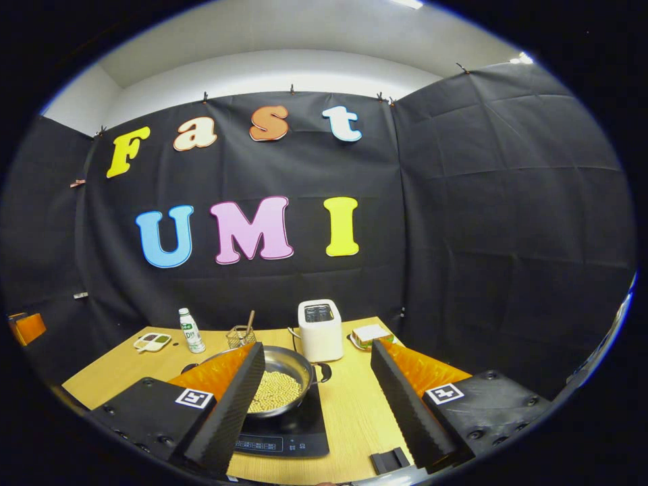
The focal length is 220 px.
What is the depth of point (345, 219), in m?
1.077
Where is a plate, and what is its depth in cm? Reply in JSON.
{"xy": [356, 343], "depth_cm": 67.7}
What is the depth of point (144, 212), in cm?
84.8
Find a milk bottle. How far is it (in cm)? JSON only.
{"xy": [192, 330], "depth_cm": 65.6}
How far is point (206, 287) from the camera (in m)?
0.968
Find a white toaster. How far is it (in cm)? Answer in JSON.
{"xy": [319, 330], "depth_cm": 58.7}
